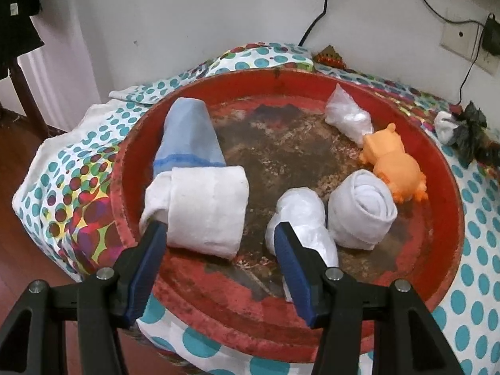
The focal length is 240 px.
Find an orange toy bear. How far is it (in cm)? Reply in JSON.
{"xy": [396, 168], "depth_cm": 16.8}
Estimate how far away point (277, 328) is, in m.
0.122
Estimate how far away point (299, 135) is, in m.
0.262
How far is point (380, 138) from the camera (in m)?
0.194
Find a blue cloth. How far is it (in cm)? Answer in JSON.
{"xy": [188, 141], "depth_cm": 20.1}
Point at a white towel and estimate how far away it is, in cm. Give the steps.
Location: (202, 204)
Endpoints: (145, 194), (244, 214)
Apparent size = sqrt((244 - 145)^2 + (214 - 194)^2) = 101 px
Actual size ≈ 6.3 cm
Distance from the camera = focal length * actual size / apparent size = 240 * 6.3 / 101 = 15.0 cm
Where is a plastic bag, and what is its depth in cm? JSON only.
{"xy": [343, 113], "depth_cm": 24.2}
